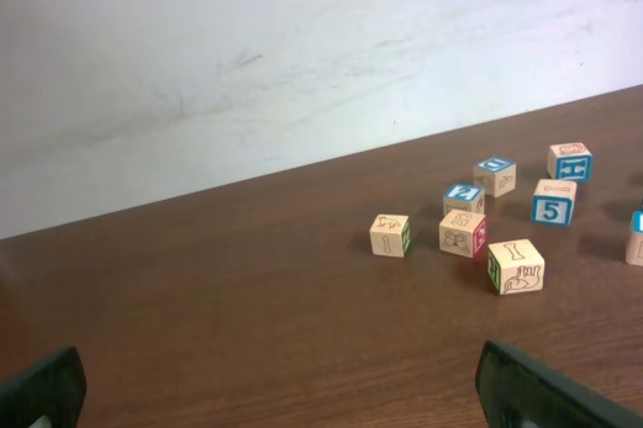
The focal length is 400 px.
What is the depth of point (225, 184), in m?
0.640
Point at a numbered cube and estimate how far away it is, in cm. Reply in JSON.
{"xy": [517, 264], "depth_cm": 29.8}
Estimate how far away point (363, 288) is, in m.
0.363
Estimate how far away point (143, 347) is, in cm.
36.8
